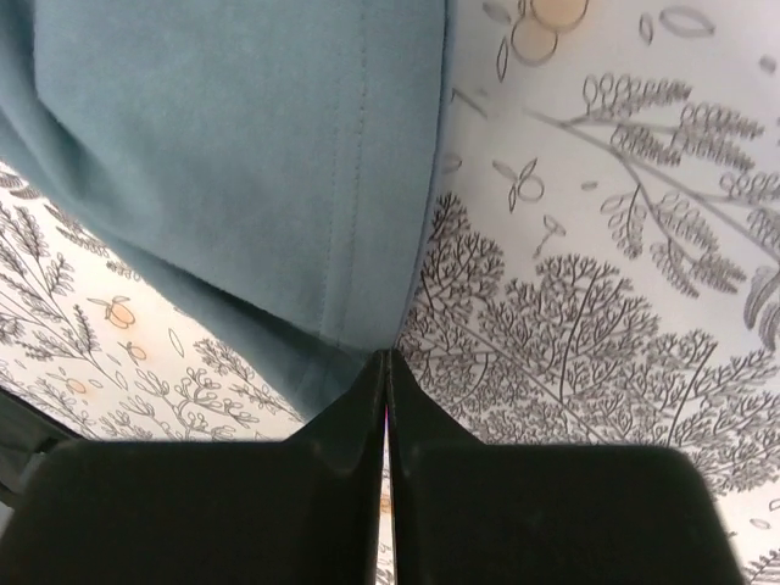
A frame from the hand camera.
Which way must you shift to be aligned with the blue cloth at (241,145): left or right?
Left
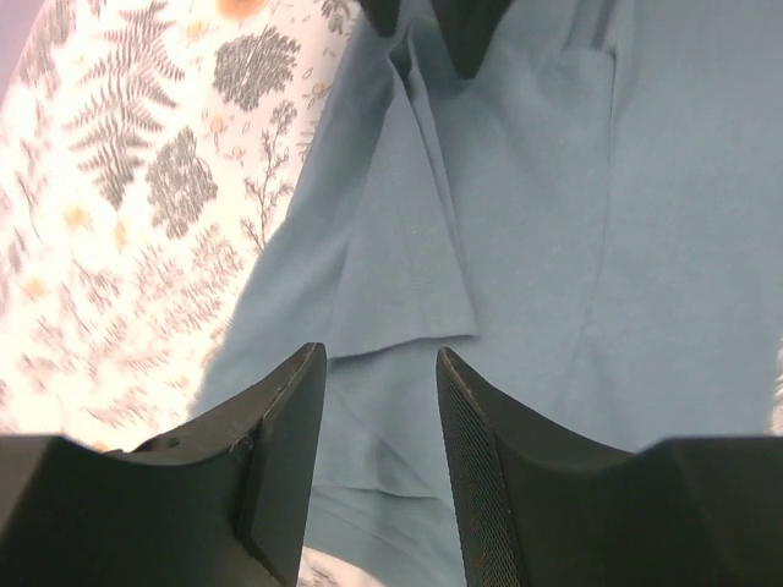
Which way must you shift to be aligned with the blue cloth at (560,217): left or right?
Right
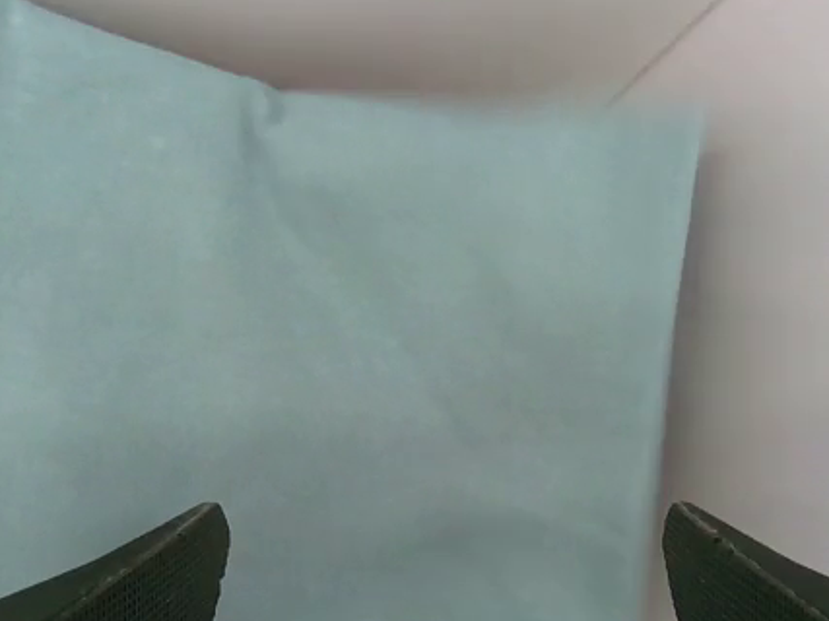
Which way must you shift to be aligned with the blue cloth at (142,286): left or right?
Left
